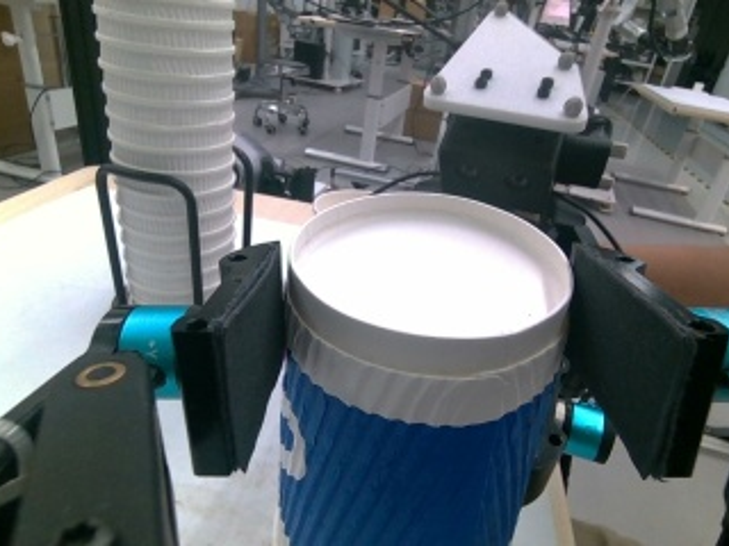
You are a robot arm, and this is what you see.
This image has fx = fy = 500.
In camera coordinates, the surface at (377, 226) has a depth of 0.117 meters.
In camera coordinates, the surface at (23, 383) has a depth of 0.317 meters.
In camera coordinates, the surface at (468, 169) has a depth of 0.180 meters.
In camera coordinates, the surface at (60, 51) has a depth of 2.020 meters.
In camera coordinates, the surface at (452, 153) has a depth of 0.175 meters.
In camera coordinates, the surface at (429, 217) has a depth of 0.125 meters.
